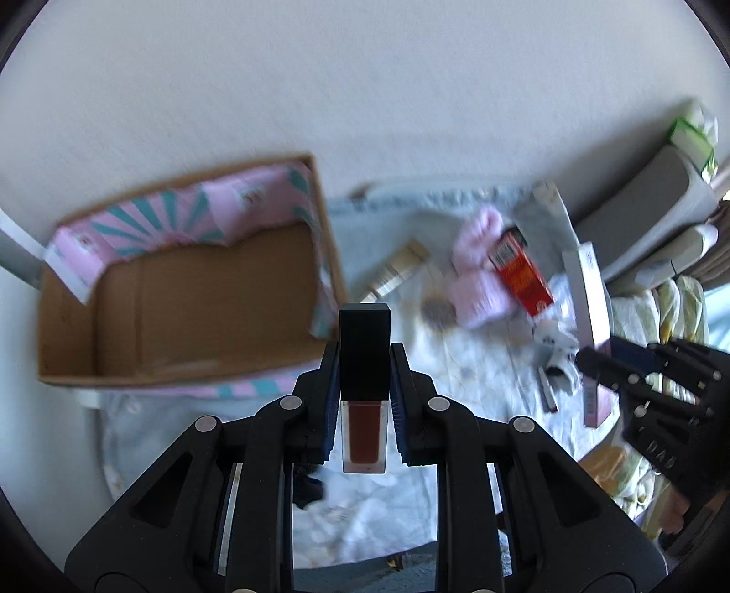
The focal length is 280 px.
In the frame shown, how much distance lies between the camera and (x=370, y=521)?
21.5 centimetres

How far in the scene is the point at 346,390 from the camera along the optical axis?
0.11 m

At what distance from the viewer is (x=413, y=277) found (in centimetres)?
31.7

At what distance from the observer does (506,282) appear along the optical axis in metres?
0.29

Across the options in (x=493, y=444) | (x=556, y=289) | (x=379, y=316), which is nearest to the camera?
(x=493, y=444)

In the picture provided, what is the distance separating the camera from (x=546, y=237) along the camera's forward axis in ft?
1.15

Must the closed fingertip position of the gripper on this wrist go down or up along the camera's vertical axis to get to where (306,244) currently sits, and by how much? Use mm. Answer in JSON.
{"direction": "up", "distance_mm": 97}

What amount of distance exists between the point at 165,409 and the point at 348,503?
214mm

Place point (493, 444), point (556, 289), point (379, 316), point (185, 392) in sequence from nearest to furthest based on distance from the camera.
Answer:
point (493, 444) < point (379, 316) < point (185, 392) < point (556, 289)

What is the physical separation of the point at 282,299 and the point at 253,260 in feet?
0.19

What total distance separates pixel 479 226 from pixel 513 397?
8.07 inches

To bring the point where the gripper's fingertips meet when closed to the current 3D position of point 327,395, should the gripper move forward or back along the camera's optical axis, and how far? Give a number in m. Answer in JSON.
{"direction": "back", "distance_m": 0.047}

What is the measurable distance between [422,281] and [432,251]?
45mm

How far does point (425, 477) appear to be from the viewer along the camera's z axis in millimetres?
239

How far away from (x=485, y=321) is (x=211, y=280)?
0.32 meters

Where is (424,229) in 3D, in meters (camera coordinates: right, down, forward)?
(0.076, -0.086, 0.339)

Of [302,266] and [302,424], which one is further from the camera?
[302,266]

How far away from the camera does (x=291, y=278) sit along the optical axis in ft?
0.97

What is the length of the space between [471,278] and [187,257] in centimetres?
33.2

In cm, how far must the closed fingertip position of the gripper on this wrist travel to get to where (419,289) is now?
19.7

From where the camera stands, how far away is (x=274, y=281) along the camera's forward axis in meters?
0.29

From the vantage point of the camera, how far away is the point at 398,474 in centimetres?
23.8

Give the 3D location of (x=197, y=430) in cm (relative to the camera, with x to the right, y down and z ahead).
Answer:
(-4.6, 3.7, 6.1)

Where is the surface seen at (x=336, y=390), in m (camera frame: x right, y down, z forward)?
(-0.010, 0.033, 0.097)

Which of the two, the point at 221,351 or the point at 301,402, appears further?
the point at 221,351

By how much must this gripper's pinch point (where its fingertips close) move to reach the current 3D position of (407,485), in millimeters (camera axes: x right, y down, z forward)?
(44, 152, 103)

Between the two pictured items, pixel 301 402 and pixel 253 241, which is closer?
pixel 301 402
